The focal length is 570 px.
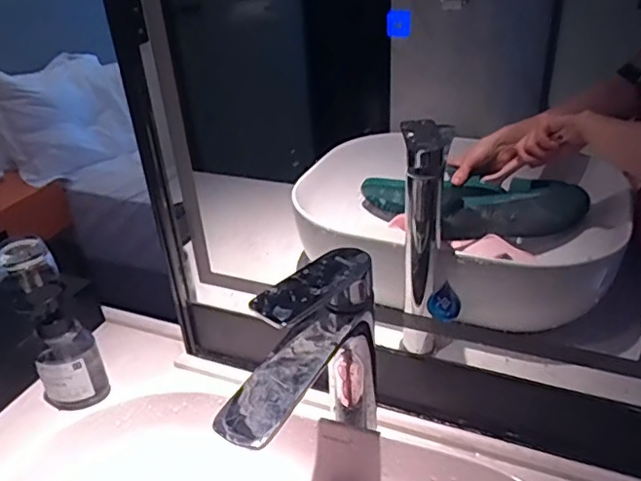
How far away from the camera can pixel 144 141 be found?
65.3 centimetres

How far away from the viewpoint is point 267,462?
568mm

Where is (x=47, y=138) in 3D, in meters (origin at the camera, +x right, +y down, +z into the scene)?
(-0.949, -0.354, 1.995)

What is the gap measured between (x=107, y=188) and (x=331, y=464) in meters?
1.572

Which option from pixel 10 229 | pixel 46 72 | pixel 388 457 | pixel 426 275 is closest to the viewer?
pixel 388 457

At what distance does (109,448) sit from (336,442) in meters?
0.216

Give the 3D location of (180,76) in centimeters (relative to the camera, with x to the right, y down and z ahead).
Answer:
(-34.5, -40.5, 141.8)

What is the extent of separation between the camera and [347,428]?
514 millimetres

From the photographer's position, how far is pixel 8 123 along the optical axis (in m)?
1.917

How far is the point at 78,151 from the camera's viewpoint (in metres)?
2.027

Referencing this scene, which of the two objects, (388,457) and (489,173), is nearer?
(388,457)

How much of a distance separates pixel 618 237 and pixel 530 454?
35.4cm

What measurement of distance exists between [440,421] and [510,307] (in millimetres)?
212

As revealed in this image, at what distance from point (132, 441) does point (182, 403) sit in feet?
0.186

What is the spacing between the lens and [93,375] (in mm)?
749

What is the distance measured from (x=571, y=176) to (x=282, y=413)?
70.7 centimetres

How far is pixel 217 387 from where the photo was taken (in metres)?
0.785

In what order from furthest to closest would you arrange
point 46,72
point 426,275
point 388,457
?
1. point 46,72
2. point 426,275
3. point 388,457

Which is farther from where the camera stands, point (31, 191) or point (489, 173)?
point (31, 191)

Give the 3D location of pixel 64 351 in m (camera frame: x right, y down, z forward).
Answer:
(-0.329, 0.142, 0.739)

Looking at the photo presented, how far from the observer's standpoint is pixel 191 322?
786 mm

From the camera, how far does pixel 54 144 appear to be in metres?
1.999

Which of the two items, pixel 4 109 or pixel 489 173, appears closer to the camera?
pixel 489 173
